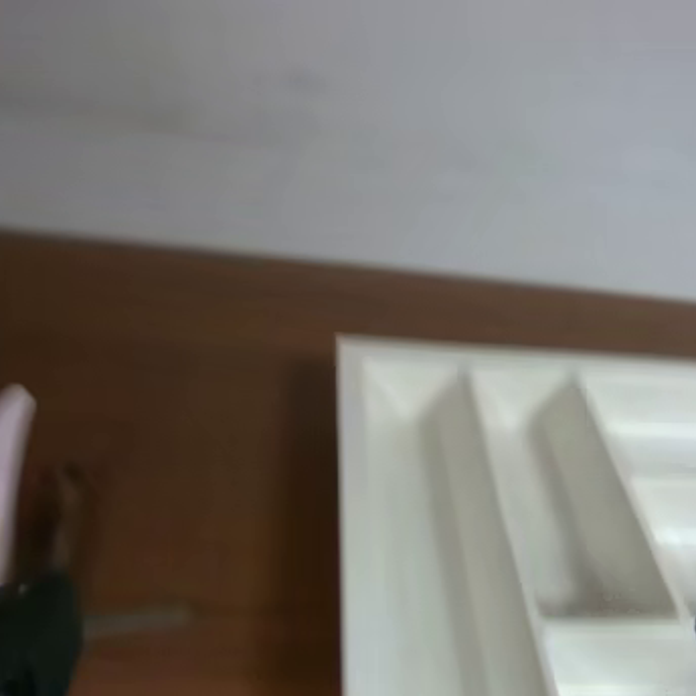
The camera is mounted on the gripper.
you're the gripper. is the pale plastic knife less than 30cm from your fingertips? True or false?
False
